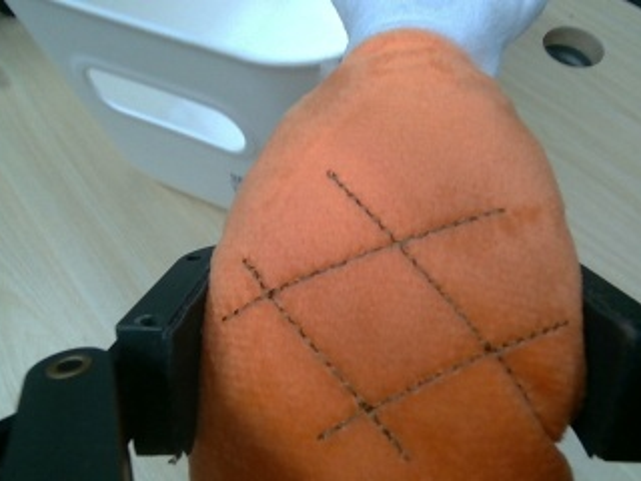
[request] camera-to-point <165, 259> minus camera-to-point <547, 441>? [millimetres]
[reply] 213 mm
[request] Please verify whether the lens is less than 100 mm from point <281, 419>. Return a boolean.
[reply] true
[request] Can you tell how far point <623, 377> is from the camera? [millimetres]
[reply] 65 mm
[request] Please tell me the depth of point <449, 307> as seen from the camera. [millimetres]
[reply] 65 mm
[request] How far is point <625, 347> from where the picture was taken? [millimetres]
[reply] 65 mm
[request] is point <425, 439> further away than 40 mm from cam
Return a boolean.
[reply] true
